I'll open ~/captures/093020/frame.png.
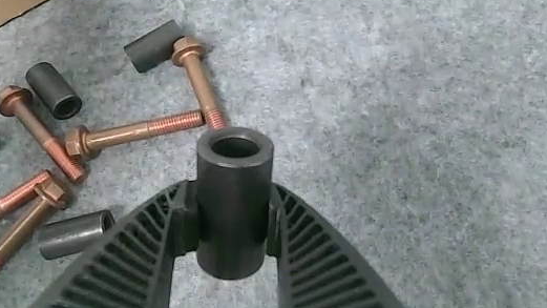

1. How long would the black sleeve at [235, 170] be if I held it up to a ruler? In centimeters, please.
4.2
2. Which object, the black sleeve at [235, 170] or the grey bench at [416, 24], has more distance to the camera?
grey bench
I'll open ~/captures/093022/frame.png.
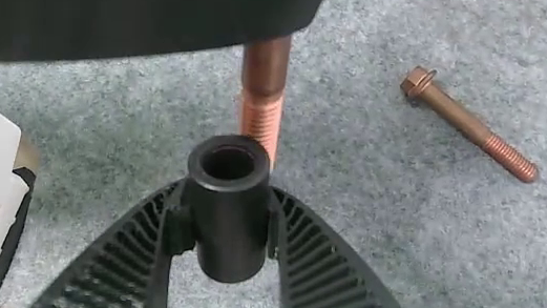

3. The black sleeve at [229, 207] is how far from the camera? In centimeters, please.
10.6
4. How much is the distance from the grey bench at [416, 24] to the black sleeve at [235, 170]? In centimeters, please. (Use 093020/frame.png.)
19.5
